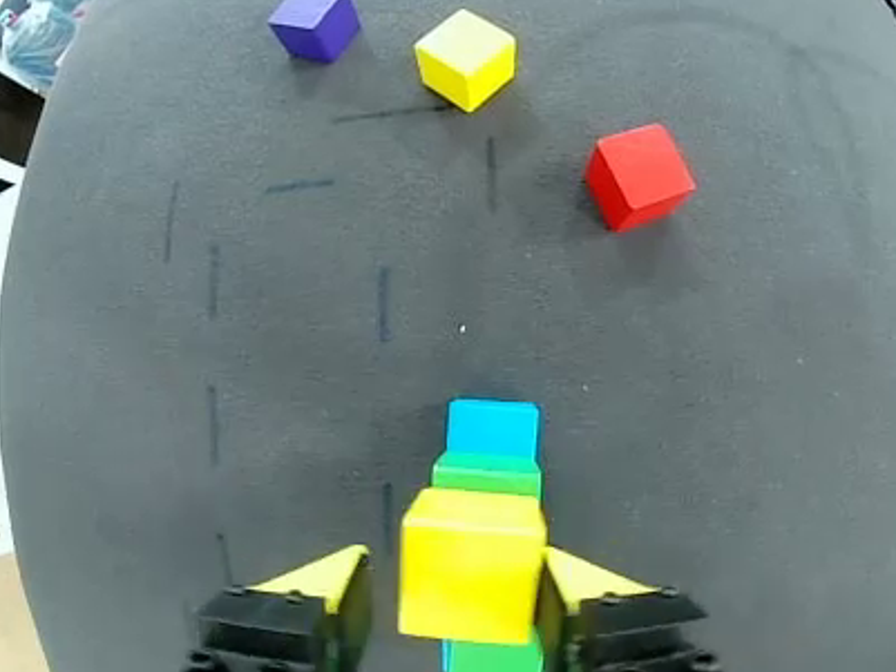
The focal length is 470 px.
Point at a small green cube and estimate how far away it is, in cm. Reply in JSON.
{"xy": [477, 472], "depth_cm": 12.6}
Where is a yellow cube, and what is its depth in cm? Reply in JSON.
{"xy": [470, 545], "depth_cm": 9.7}
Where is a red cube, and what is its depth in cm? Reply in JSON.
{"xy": [640, 181], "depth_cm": 15.0}
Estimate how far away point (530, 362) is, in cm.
18.3
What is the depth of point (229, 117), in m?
0.200
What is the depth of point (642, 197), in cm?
15.0
